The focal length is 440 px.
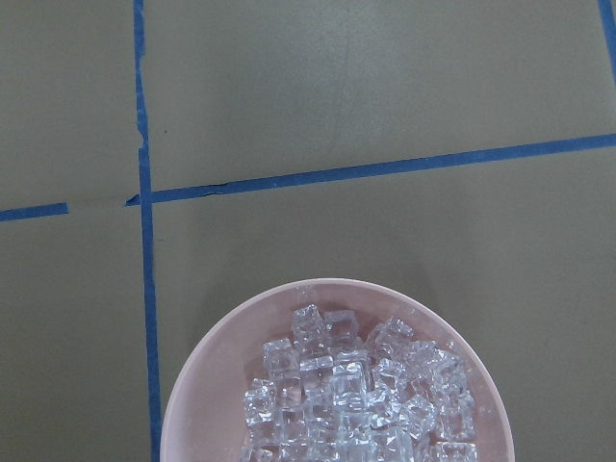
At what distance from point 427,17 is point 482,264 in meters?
0.216

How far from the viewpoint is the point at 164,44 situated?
0.406 meters

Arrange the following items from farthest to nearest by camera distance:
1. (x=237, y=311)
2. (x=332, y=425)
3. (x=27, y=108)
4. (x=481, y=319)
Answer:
(x=27, y=108)
(x=481, y=319)
(x=332, y=425)
(x=237, y=311)

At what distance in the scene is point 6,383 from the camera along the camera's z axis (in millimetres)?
381

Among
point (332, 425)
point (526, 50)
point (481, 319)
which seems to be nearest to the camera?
point (332, 425)

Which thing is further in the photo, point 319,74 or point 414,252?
point 319,74

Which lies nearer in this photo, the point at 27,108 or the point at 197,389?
the point at 197,389

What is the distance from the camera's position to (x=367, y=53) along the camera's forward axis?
386mm

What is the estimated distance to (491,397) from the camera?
254 mm

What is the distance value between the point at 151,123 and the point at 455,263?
0.946 feet

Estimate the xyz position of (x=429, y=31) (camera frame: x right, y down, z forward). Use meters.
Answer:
(0.104, -0.171, 0.384)

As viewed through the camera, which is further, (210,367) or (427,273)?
(427,273)

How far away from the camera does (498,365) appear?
0.345 m

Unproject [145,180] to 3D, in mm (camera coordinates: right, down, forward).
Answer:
(-144, -43, 391)

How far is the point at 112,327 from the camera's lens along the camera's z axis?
1.239 feet

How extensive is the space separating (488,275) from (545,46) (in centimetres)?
19.9

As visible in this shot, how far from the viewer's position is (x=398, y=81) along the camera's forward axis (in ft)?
1.249

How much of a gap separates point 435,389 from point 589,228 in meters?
0.185

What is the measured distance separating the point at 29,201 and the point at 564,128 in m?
0.465

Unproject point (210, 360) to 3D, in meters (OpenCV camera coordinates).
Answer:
(-0.063, 0.084, 0.285)

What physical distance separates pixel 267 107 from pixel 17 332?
0.292 metres

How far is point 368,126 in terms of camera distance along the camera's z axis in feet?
1.241

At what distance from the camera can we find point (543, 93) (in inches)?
14.47
